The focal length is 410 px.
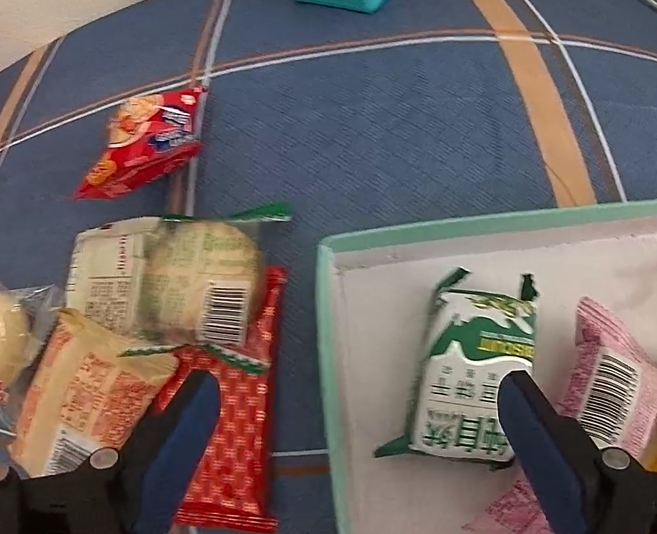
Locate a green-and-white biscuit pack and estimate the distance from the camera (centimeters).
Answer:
[482, 368], 13.5 centimeters

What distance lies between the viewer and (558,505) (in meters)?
0.064

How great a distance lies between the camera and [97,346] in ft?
0.501

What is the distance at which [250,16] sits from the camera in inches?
10.38

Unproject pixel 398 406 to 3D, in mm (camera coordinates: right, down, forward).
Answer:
(29, 58, 160)

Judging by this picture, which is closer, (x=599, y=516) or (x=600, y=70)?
(x=599, y=516)

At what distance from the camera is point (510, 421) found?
0.310 ft

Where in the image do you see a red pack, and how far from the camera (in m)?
(231,441), 0.155 m

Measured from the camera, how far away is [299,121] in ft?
0.704

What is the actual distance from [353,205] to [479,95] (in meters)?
0.102

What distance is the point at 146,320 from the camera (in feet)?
0.522

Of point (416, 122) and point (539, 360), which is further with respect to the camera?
point (416, 122)

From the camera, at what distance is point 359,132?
0.679ft

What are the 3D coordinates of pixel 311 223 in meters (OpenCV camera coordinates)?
(-0.008, -0.021, 0.193)

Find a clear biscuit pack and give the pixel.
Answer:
[177,276]

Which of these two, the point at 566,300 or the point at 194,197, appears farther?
the point at 194,197

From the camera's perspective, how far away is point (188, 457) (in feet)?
0.274

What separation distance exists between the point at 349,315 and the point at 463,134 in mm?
113

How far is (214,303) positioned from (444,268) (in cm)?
9.9

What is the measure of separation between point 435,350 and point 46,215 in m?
0.249

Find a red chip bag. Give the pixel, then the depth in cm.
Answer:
(145, 136), 17.4 cm
